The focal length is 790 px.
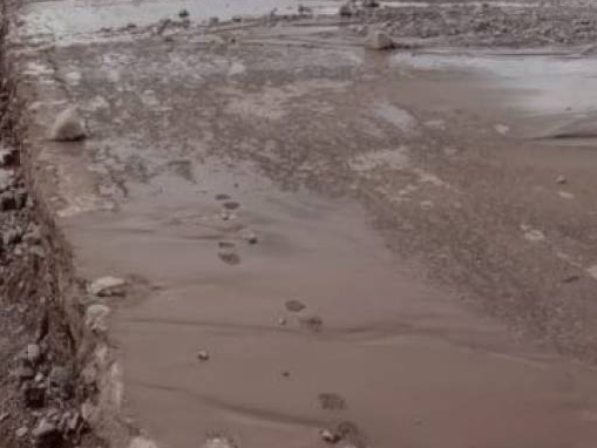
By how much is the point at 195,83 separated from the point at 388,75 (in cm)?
148

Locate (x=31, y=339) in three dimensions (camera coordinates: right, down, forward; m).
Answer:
(-1.07, 0.46, 3.10)

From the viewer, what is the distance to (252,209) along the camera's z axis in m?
3.58

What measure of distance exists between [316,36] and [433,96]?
216cm

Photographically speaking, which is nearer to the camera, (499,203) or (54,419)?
(54,419)

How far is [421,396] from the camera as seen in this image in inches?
92.6

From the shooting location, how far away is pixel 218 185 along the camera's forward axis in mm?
3818

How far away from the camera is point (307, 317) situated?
2718mm

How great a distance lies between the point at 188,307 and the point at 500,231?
4.76 ft

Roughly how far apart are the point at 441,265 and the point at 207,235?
0.96 metres

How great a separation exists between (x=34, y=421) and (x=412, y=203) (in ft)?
6.36

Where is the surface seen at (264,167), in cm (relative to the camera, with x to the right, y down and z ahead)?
(-18, -30, 408)

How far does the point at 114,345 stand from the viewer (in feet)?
8.11

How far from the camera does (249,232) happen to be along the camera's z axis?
131 inches

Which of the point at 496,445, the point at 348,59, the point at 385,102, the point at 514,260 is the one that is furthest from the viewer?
the point at 348,59

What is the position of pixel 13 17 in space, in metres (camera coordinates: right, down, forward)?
(-2.95, -2.14, 7.87)

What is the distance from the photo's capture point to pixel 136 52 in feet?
21.1

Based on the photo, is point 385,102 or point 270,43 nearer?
point 385,102

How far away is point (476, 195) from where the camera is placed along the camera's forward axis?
381 centimetres

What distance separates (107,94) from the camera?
16.9 ft

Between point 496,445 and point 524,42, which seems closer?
point 496,445

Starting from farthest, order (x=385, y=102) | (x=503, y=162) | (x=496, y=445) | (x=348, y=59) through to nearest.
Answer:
(x=348, y=59) > (x=385, y=102) > (x=503, y=162) > (x=496, y=445)

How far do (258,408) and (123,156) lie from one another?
7.19ft
